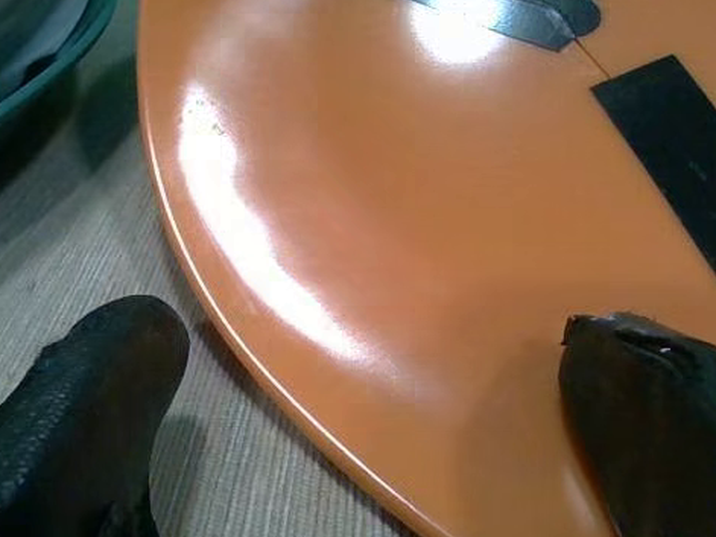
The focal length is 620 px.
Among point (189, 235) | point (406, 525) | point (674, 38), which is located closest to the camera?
point (406, 525)

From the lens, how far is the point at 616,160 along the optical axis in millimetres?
133

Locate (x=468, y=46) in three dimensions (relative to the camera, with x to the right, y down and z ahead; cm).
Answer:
(2.7, -5.4, 15.4)

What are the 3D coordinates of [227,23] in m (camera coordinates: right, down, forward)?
(-0.034, -0.063, 0.159)

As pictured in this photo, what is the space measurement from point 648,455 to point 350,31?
122mm

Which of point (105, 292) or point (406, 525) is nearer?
point (406, 525)

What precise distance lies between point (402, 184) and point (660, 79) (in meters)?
0.065

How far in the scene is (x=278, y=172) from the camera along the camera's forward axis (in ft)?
0.438

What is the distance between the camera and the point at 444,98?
0.146m

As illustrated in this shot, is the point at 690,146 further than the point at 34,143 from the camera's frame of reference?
No

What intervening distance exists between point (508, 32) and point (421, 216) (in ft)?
0.199

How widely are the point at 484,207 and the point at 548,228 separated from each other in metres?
0.013

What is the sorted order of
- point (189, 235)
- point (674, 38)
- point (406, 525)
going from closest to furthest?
point (406, 525) < point (189, 235) < point (674, 38)

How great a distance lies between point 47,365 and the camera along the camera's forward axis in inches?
2.85

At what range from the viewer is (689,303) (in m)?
0.111

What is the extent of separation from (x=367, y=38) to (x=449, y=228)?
2.40 inches

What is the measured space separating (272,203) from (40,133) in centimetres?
9.9

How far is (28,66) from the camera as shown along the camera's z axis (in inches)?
6.76

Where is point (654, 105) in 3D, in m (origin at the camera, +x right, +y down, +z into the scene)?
(0.065, -0.036, 0.139)

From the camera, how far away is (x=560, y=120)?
14.1 centimetres

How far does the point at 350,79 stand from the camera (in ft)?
0.493

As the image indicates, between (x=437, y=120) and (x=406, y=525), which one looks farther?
(x=437, y=120)

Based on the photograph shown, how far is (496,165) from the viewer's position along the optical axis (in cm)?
13.5
